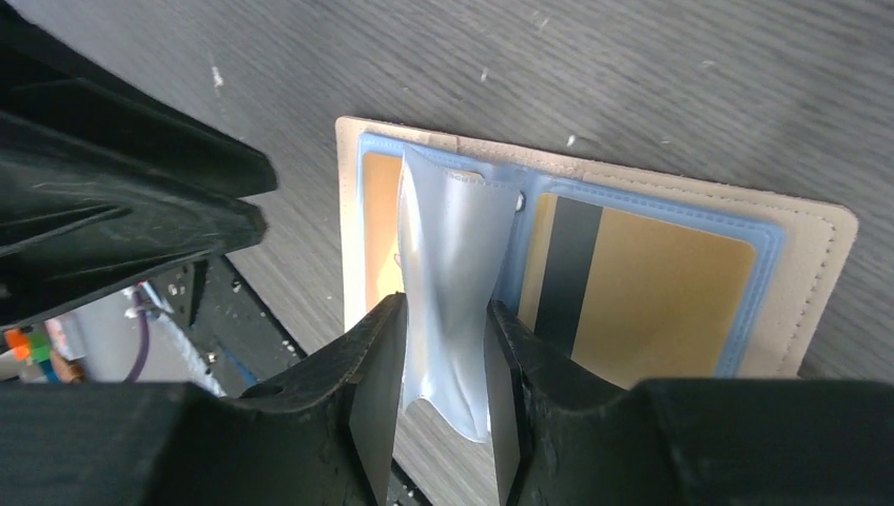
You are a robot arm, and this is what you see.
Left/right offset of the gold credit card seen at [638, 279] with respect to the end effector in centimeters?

5.3 cm right or so.

